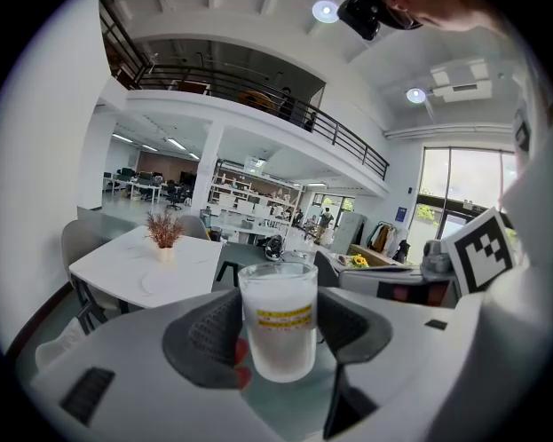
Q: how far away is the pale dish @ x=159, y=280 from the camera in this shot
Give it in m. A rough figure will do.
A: 0.4
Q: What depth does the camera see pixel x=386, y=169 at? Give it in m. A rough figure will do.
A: 3.7
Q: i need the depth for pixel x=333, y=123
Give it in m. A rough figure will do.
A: 2.8
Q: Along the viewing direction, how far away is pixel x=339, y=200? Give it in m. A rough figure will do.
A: 5.3
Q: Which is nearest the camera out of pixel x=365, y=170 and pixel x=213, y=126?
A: pixel x=213, y=126
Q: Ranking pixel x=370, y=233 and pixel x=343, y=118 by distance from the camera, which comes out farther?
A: pixel x=370, y=233
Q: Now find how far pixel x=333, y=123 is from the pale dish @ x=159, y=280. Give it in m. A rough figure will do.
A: 4.1
